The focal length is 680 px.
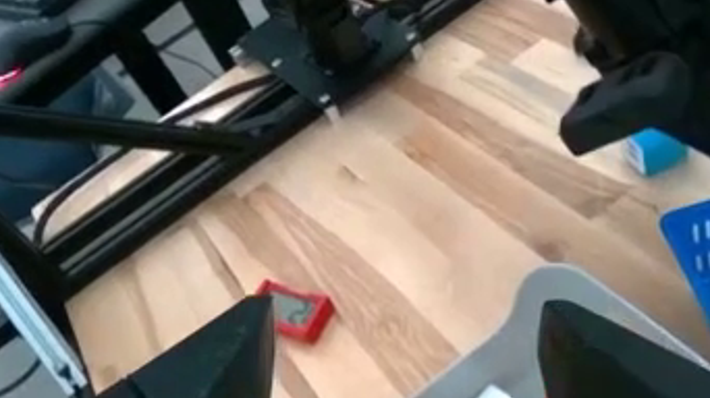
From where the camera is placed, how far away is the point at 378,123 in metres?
0.635

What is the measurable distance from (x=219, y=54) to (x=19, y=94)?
0.334 m

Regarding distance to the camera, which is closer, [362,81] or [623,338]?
[623,338]

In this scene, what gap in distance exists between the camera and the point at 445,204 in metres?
0.532

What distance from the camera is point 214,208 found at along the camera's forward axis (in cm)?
63.6

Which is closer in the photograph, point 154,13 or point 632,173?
point 632,173

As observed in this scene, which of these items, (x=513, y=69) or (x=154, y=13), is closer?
(x=513, y=69)

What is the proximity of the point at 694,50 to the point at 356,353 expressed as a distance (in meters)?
0.280

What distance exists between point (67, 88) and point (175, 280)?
0.451m

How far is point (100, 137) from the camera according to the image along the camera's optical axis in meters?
0.565

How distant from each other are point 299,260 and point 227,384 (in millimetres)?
473

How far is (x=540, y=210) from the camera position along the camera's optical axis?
0.493 m

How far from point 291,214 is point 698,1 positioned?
361mm

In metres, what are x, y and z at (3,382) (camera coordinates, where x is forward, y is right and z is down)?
(0.607, -0.324, 0.169)

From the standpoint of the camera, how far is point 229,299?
0.547 metres

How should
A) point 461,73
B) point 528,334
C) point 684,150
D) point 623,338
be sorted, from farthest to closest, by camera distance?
point 461,73 → point 684,150 → point 528,334 → point 623,338

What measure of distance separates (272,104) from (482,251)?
0.308 metres

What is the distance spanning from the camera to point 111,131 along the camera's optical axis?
0.569m

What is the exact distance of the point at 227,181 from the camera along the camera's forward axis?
25.82 inches

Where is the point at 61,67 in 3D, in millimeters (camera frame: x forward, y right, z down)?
(878, -387, -173)

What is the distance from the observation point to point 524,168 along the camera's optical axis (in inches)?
20.78

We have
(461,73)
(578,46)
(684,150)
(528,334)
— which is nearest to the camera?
(528,334)

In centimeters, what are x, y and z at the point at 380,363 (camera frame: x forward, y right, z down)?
(45.3, 1.7, 11.2)
